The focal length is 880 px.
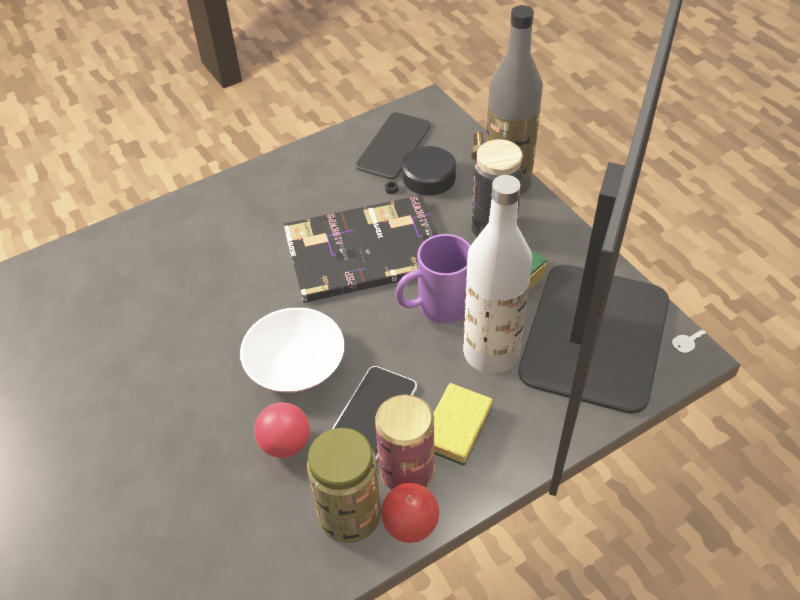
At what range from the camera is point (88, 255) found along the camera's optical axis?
4.301 feet

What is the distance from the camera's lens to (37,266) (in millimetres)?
1300

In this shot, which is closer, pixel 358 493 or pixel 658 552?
pixel 358 493

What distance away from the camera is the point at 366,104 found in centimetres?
285.0

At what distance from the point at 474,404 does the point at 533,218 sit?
0.366 metres

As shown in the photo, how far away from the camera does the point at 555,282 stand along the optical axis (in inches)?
48.73

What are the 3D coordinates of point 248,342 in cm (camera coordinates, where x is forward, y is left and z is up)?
(116.2, 20.1, -5.6)

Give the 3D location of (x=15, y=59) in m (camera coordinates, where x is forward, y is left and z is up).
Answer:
(3.067, 1.347, 0.842)

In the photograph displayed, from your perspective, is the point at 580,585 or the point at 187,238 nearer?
the point at 187,238

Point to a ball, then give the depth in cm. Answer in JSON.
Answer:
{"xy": [282, 430], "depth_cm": 103.5}

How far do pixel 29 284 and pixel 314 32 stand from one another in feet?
6.821

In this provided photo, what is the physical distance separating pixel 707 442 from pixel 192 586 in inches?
55.15

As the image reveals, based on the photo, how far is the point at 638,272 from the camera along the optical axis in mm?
1258

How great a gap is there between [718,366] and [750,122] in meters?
1.842

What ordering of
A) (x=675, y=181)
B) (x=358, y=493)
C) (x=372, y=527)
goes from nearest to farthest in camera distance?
1. (x=358, y=493)
2. (x=372, y=527)
3. (x=675, y=181)

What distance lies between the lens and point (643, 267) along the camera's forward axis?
236.6 centimetres

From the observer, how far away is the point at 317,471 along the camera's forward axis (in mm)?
909

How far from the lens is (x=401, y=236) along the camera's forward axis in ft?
4.249

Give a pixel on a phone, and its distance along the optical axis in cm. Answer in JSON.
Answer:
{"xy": [392, 145], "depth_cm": 143.9}
